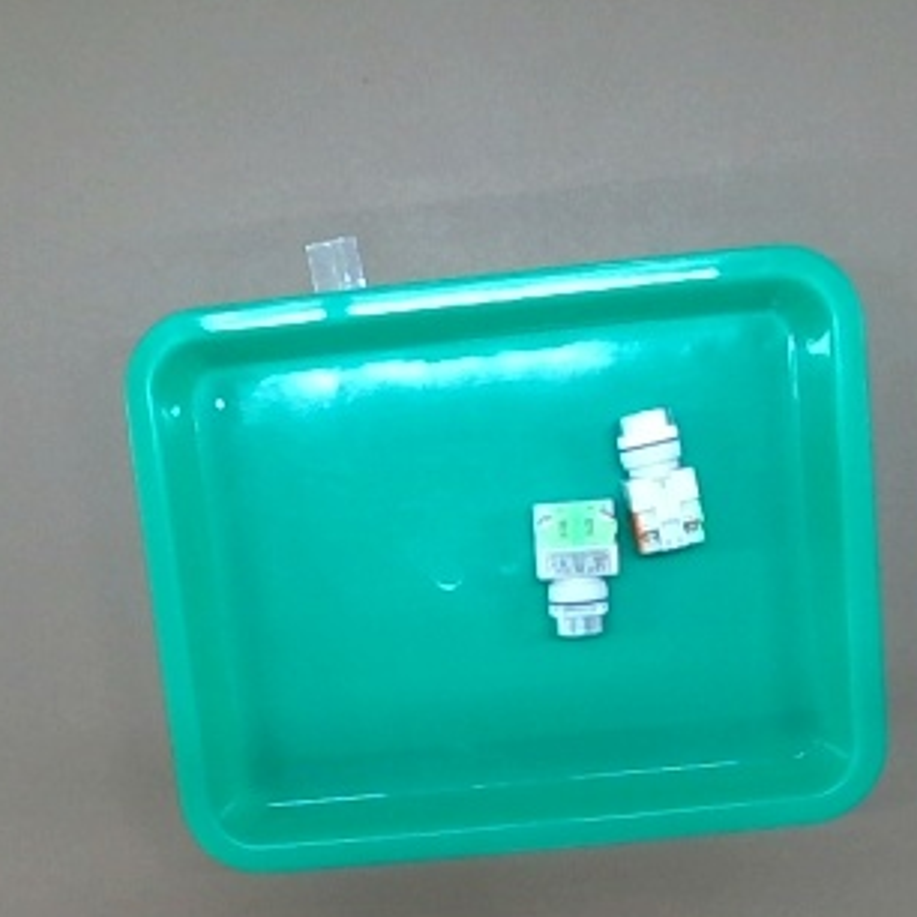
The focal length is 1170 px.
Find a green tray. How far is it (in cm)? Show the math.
Location: (352, 451)
Opposite edges: (152, 598), (874, 526)
Size in the image = √((874 - 152)² + (598 - 526)²) = 726 px
True size ≈ 32.9 cm
Depth = focal length × true size / size in the image = 1170 × 32.9 / 726 = 53.0 cm
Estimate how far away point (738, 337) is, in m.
0.540
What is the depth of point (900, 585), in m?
0.558
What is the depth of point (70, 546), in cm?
56.6
